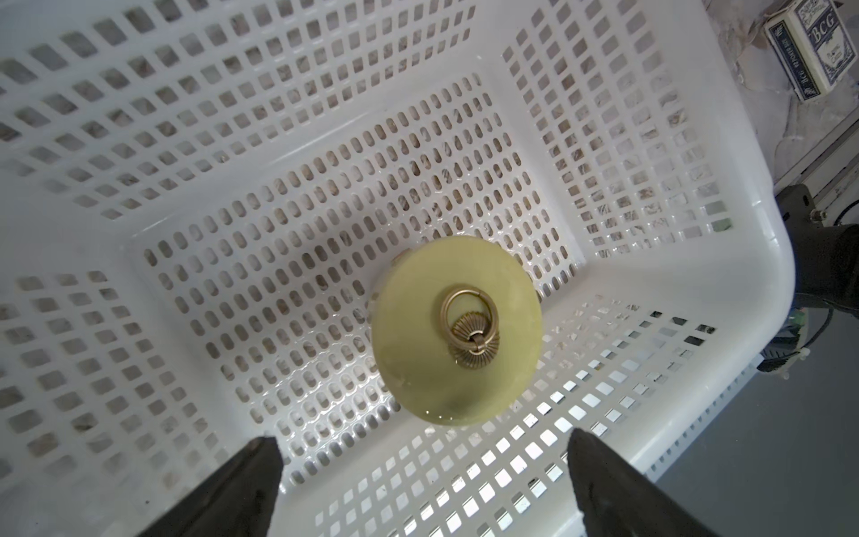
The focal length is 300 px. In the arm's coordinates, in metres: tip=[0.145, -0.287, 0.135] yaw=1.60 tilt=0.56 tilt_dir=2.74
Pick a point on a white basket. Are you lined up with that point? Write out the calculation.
White basket: pixel (237, 148)
Spot straight below the gripper: (406, 412)
Error right in the image ≈ -0.083 m
Error up in the image ≈ 0.121 m
Image right, in the arm's axes = (cos(yaw), sin(yaw)) = (cos(1.60), sin(1.60)) = (-0.029, 1.000)
Image up, in the arm's axes = (-sin(yaw), cos(yaw)) = (-1.000, -0.029)
Move = error right × image right + error up × image up = -0.083 × (-0.029, 1.000) + 0.121 × (-1.000, -0.029) = (-0.119, -0.087) m
Goal = tip + move = (0.145, -0.287) + (-0.119, -0.087) = (0.026, -0.374) m
Length of the move = √((-0.119)² + (-0.087)²) = 0.147 m
Lined up (within 0.02 m)? 0.147 ≥ 0.02, so no
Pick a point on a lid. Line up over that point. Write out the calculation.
Lid: pixel (454, 373)
Spot straight below the gripper: (406, 412)
Error right in the image ≈ 0.018 m
Error up in the image ≈ 0.015 m
Image right, in the arm's axes = (cos(yaw), sin(yaw)) = (cos(1.60), sin(1.60)) = (-0.029, 1.000)
Image up, in the arm's axes = (-sin(yaw), cos(yaw)) = (-1.000, -0.029)
Move = error right × image right + error up × image up = 0.018 × (-0.029, 1.000) + 0.015 × (-1.000, -0.029) = (-0.016, 0.018) m
Goal = tip + move = (0.145, -0.287) + (-0.016, 0.018) = (0.129, -0.269) m
Length of the move = √((-0.016)² + 0.018²) = 0.024 m
Lined up before the move (within 0.02 m)? 0.024 ≥ 0.02, so no
